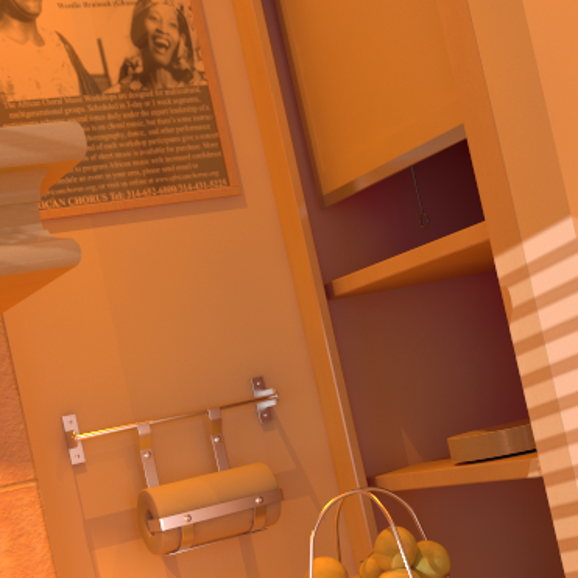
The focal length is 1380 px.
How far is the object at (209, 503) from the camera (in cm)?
196.7
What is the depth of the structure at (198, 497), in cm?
198.0
